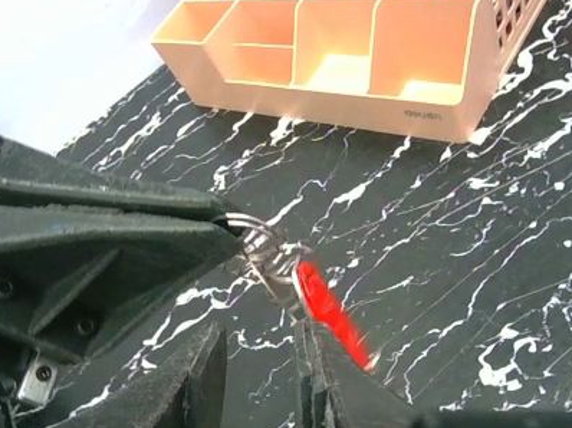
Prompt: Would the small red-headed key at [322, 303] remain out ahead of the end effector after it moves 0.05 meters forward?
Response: Nope

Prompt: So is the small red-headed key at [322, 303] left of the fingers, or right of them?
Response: Right, that's it.

